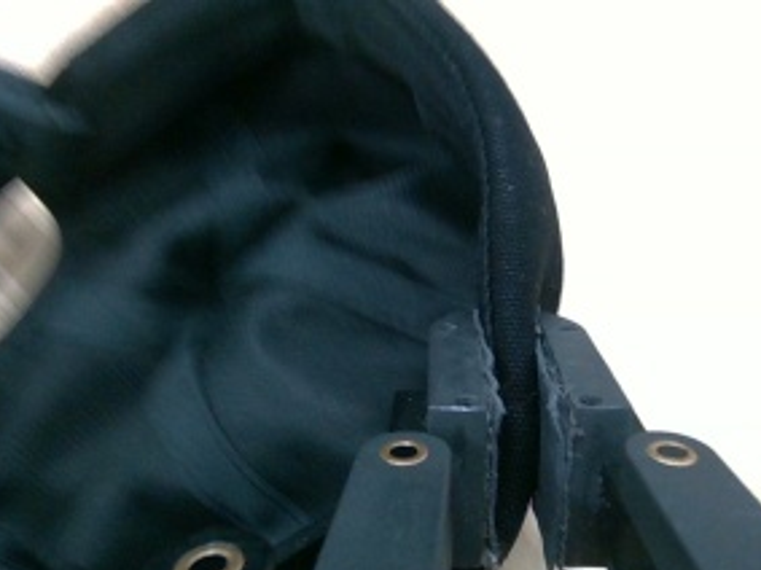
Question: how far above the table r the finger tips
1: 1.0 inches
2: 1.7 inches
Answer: 2

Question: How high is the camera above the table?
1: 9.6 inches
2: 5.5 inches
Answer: 2

